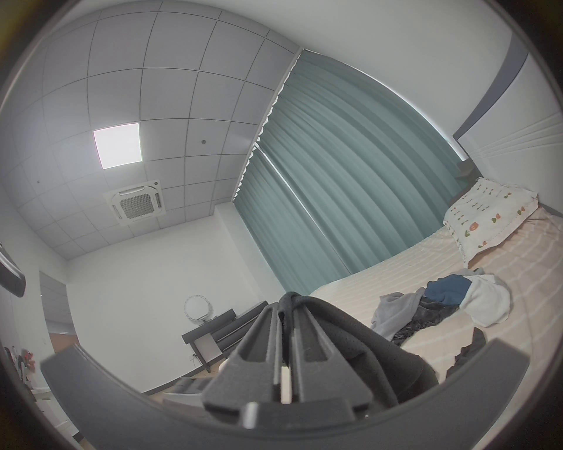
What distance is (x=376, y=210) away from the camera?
4.700ft

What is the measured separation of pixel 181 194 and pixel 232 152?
1.231 meters

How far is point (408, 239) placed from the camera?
1242mm

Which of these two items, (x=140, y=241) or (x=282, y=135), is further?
(x=140, y=241)

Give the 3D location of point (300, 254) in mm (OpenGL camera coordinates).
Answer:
(311, -468, -2431)

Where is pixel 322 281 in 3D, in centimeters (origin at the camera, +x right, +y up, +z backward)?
(64.6, -85.9, -222.8)

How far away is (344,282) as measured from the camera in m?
1.402

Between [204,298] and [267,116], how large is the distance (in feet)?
11.183

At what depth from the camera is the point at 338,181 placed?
5.418 feet

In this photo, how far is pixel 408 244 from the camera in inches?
49.13

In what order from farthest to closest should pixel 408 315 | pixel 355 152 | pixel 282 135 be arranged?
1. pixel 282 135
2. pixel 355 152
3. pixel 408 315

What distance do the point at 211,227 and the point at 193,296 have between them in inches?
63.22

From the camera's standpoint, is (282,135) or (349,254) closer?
(349,254)

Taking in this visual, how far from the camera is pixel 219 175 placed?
268.9 cm

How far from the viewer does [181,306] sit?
7.545ft

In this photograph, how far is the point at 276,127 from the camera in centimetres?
205.1

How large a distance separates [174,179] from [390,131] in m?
2.956

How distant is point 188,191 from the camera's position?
253.0 centimetres

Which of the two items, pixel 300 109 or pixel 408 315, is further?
pixel 300 109

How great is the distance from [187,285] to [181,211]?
150.2 centimetres

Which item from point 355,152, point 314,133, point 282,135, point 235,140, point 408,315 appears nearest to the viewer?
point 408,315

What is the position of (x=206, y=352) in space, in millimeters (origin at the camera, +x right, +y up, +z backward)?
(-1297, -2204, -1987)

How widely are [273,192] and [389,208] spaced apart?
1.730 m
